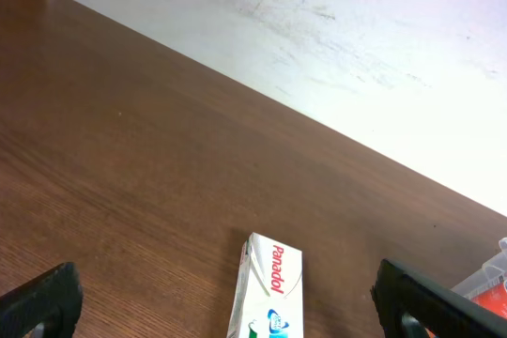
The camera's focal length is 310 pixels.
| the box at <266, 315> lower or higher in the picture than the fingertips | lower |
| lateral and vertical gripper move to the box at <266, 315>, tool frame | 3 cm to the right; 12 cm down |
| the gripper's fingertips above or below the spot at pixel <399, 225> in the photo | below |
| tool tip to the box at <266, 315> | 15 cm |
